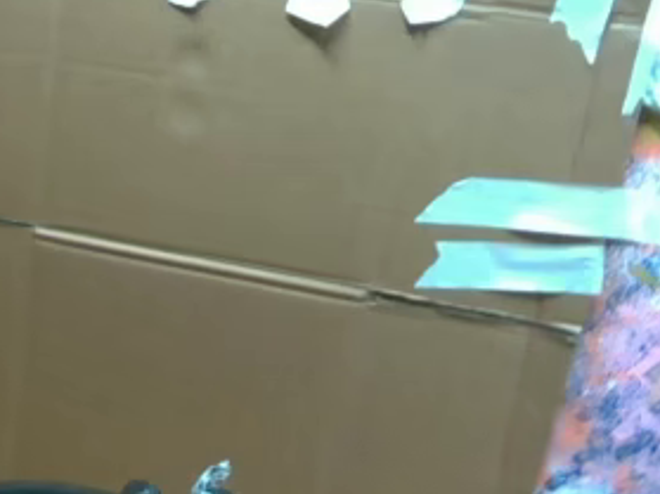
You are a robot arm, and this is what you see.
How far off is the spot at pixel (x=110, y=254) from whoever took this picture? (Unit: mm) ~854 mm.
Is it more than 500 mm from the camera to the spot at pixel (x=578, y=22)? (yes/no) Yes.
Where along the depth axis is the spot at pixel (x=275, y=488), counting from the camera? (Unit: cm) ~90.5 cm.
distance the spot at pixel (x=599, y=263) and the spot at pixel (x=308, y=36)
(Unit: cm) ~37.9 cm.
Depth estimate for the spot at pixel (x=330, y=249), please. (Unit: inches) ~33.4 in.
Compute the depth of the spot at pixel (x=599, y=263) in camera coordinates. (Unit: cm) ~84.6 cm.
